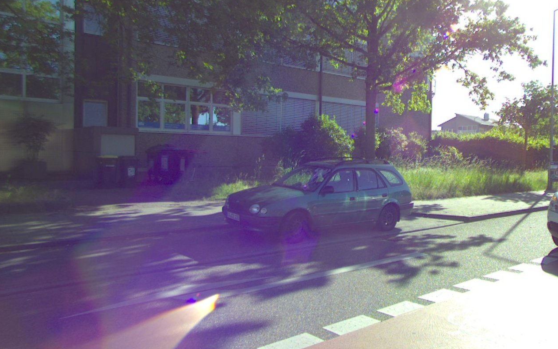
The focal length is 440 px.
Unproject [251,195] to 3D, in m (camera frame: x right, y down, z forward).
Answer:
(-0.47, 0.35, 7.99)

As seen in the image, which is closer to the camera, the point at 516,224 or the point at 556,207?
the point at 556,207

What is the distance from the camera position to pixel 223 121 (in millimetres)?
22800

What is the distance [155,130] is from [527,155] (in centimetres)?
2285

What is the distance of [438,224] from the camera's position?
990 cm

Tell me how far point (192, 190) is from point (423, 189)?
7.70 meters

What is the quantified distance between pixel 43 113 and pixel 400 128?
2112cm

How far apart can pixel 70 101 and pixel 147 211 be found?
1003 cm

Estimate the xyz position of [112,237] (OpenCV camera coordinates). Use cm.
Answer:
(-280, 103, 790)

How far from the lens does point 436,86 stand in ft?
105

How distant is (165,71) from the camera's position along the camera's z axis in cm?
2000

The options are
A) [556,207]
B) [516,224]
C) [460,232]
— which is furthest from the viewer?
[516,224]

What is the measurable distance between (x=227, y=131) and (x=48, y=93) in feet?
25.8

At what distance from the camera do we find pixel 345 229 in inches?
353

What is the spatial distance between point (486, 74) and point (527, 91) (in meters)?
7.83

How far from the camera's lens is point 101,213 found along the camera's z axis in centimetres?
974

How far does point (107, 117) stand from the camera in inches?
764

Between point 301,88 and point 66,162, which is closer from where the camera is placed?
point 66,162

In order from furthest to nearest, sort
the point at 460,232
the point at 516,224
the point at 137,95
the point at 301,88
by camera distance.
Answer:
the point at 301,88 > the point at 137,95 > the point at 516,224 > the point at 460,232

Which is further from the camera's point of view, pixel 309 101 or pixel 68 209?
pixel 309 101

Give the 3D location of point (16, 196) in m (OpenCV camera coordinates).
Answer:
(-5.50, 0.43, 9.94)

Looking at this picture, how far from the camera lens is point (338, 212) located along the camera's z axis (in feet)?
27.1

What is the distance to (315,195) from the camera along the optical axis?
797cm
